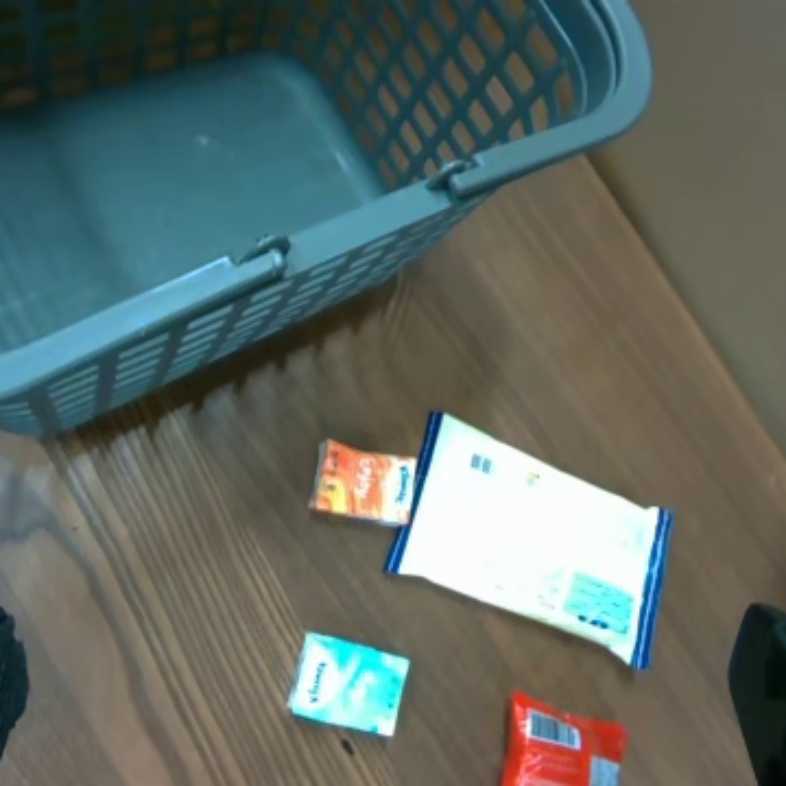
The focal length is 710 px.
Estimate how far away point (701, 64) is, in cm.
61.5
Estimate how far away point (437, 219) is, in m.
0.346
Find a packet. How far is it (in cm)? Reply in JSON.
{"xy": [525, 538], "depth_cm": 56.6}
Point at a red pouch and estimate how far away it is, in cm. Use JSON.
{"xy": [564, 745], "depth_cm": 52.0}
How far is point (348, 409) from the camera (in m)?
0.575
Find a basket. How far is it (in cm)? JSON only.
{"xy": [31, 195], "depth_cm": 50.8}
